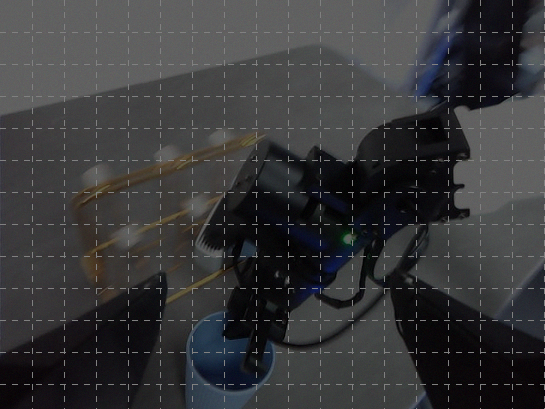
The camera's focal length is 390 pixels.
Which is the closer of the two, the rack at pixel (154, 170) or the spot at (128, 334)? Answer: the spot at (128, 334)
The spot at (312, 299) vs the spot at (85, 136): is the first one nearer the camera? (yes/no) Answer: yes
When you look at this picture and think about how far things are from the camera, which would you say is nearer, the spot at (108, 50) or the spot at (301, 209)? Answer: the spot at (301, 209)
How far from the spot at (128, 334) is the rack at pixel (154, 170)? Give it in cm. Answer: 36.3 centimeters
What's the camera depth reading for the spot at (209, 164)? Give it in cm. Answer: 70.5 centimeters
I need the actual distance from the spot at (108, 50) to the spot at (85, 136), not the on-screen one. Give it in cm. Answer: 18.3 centimeters
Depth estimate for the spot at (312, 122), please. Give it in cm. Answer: 84.2 centimeters
